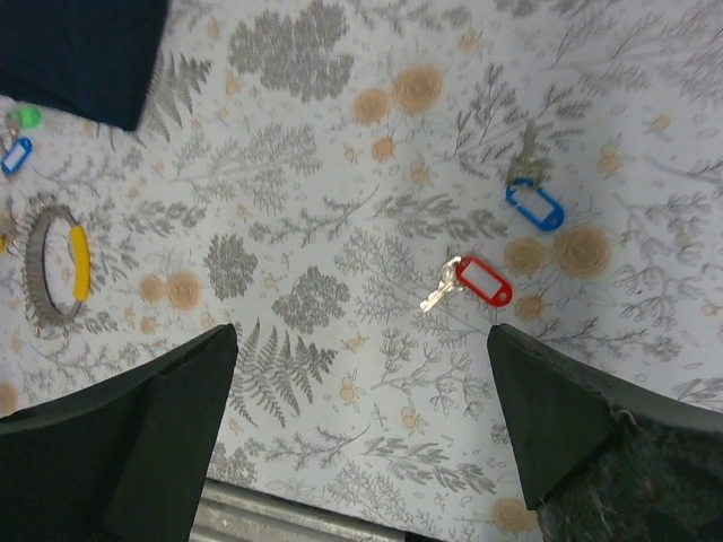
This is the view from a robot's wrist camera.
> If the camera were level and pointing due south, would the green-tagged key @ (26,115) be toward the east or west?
East
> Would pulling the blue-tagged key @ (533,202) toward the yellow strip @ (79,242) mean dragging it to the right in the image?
No
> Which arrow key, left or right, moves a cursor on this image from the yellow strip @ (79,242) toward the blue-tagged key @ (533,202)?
Right
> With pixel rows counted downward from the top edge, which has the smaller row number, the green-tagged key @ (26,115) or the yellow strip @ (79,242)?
The green-tagged key
